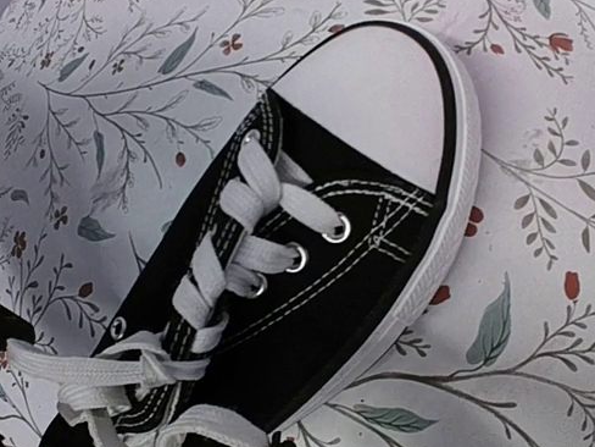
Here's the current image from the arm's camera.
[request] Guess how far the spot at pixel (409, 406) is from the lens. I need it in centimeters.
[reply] 13.0 cm
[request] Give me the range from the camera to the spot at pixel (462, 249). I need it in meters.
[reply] 0.139 m
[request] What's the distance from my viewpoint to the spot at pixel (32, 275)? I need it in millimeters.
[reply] 216 mm
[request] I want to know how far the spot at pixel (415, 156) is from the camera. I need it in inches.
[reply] 4.7 in
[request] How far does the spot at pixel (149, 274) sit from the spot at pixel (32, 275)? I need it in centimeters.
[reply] 12.9 cm
